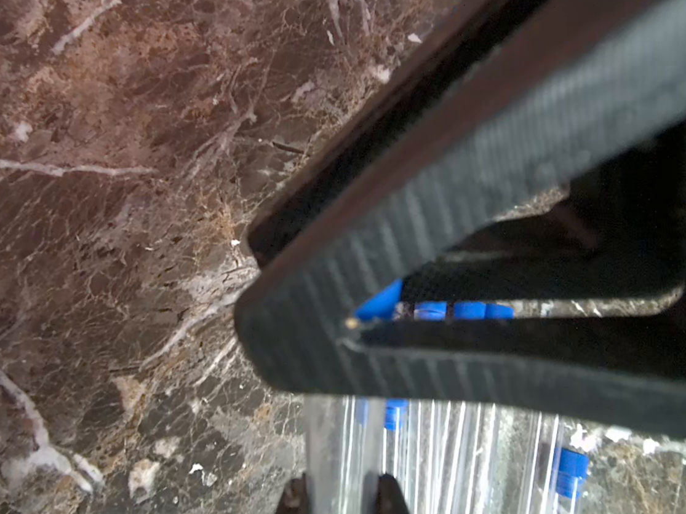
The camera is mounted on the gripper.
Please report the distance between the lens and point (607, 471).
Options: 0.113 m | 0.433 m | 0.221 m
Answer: 0.221 m
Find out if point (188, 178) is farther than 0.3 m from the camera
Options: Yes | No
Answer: No
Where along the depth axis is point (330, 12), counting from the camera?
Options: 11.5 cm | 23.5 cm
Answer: 23.5 cm
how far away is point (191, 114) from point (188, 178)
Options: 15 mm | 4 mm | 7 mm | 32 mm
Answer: 32 mm
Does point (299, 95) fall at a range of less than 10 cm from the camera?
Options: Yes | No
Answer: No
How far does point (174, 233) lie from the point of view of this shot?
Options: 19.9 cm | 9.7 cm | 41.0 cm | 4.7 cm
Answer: 19.9 cm
